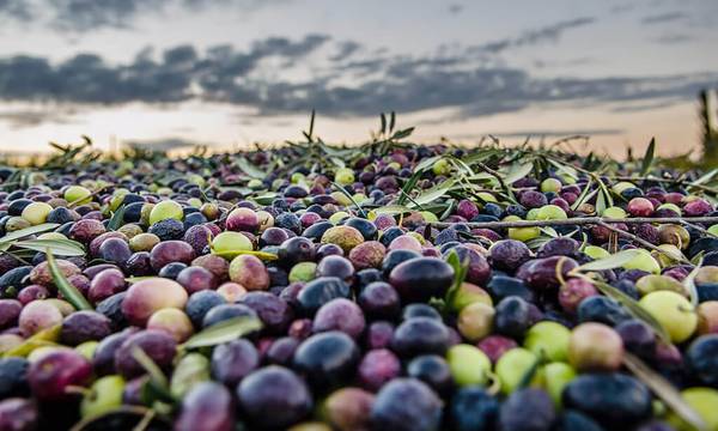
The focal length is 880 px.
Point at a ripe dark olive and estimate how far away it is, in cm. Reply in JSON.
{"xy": [327, 359], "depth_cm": 26.6}
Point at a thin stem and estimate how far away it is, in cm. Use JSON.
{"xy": [643, 242], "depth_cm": 38.6}
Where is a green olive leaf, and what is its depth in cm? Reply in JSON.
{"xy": [610, 261], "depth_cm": 33.3}
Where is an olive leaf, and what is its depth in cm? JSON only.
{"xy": [632, 308], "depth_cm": 29.2}
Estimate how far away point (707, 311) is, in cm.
30.0
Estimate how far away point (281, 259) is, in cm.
35.2
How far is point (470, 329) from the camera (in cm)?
29.3
